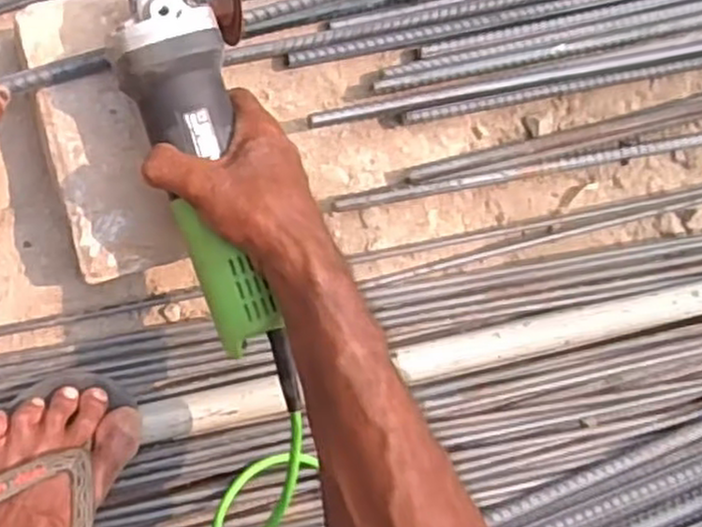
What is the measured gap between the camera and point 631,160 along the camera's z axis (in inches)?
30.49

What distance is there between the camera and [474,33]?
2.242 feet

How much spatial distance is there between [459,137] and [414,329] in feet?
0.591

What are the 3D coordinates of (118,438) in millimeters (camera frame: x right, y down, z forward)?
(-174, 129, 550)

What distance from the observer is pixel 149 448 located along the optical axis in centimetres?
59.9

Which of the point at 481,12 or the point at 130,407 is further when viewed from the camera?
the point at 481,12

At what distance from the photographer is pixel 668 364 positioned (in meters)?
0.766

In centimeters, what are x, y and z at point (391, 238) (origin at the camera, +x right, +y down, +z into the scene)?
(3.2, -2.5, 67.5)

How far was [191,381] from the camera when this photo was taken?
0.620 meters

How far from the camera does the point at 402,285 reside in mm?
681

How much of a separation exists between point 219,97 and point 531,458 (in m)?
0.431

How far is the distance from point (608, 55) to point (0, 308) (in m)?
0.582

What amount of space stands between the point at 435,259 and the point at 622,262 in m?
0.200

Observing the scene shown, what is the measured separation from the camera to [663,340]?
76.4cm

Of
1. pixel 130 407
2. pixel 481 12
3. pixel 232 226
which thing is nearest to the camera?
pixel 232 226

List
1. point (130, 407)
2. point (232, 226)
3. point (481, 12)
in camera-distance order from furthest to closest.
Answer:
1. point (481, 12)
2. point (130, 407)
3. point (232, 226)

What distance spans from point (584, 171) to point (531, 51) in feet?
0.451

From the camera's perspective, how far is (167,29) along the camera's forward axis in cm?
44.1

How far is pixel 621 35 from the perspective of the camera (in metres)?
0.719

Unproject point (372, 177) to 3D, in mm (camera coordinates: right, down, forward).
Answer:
(15, -78, 668)

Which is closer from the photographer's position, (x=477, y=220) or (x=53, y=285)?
(x=53, y=285)

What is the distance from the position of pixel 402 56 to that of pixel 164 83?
0.991 feet

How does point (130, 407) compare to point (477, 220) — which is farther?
point (477, 220)
